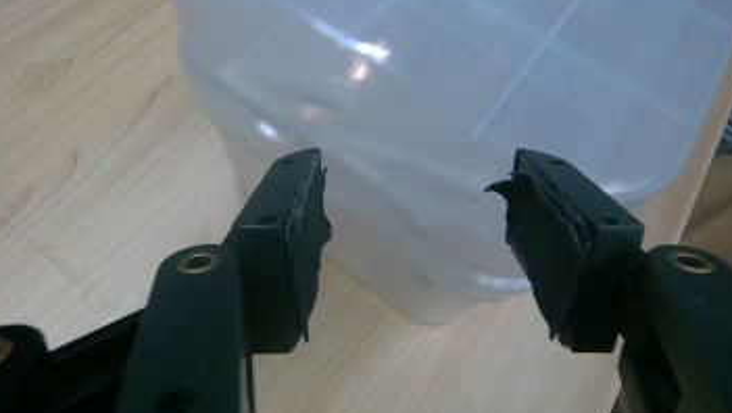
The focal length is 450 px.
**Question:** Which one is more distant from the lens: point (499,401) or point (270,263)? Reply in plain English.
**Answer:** Point (499,401) is further away.

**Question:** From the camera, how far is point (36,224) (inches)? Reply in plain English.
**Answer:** Estimated at 10.8 in.

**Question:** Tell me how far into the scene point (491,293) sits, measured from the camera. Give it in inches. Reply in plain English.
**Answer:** That's 6.9 in.

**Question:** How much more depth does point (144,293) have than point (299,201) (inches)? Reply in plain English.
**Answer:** by 6.8 in

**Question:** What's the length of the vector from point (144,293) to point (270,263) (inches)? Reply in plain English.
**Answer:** roughly 8.6 in

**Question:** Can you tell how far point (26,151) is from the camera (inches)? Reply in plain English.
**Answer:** Its depth is about 11.5 in.

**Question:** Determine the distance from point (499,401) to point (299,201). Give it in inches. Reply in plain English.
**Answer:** About 8.6 in apart.

